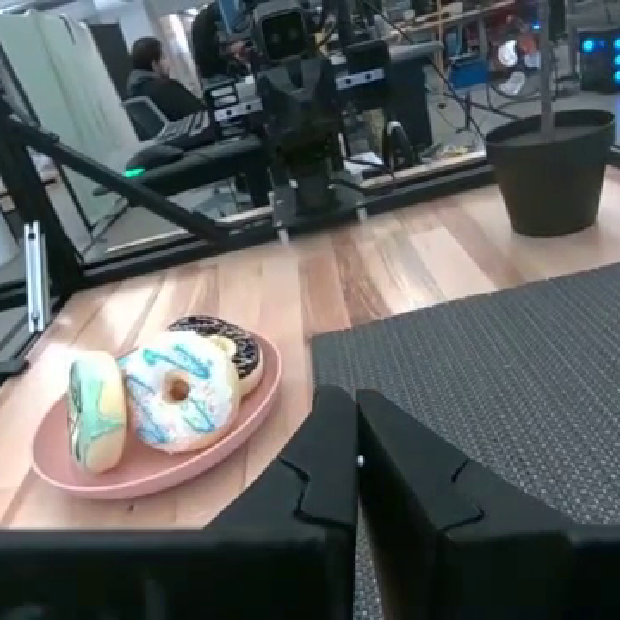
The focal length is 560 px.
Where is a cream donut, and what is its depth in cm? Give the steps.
Location: (181, 372)
Endpoints: (130, 401), (236, 380)
Size in pixels = sqrt((236 - 130)**2 + (401 - 380)**2) = 108 px
True size ~ 7.3 cm
Distance = focal length * true size / size in pixels = 560 * 7.3 / 108 = 37.9 cm
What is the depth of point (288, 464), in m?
0.074
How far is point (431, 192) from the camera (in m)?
0.730
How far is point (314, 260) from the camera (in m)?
0.651
